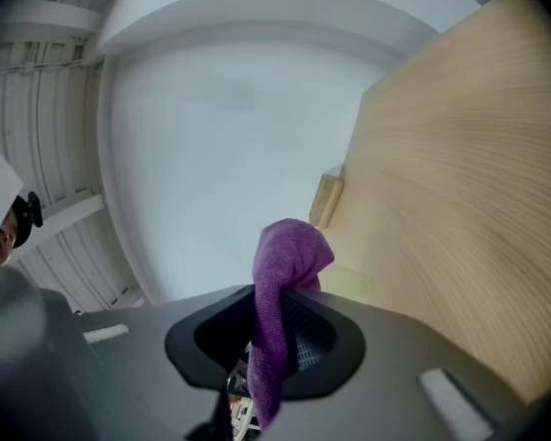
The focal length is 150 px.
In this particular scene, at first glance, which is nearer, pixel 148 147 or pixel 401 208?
pixel 401 208

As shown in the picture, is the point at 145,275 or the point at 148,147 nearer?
the point at 148,147

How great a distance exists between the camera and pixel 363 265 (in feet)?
1.040

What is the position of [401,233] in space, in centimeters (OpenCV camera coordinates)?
(21.8, 2.5, 21.9)

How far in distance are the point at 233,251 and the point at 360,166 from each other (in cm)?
89.4

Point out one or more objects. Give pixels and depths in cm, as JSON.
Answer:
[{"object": "purple cloth", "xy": [287, 260], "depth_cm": 10.0}]

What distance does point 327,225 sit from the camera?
0.678m

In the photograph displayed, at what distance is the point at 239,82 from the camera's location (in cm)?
53.3

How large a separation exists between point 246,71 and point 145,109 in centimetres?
70.9

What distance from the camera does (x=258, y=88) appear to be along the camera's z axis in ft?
1.773

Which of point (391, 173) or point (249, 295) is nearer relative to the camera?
point (249, 295)

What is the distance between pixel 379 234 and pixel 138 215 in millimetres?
1609

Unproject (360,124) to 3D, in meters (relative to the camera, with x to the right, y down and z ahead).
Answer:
(0.343, -0.379, 0.493)

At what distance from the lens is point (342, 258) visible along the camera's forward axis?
0.436 m

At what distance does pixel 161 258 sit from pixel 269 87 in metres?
1.628

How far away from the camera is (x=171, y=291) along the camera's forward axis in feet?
5.056

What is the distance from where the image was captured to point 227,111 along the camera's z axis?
1.991 feet

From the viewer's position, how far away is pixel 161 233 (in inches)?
42.45
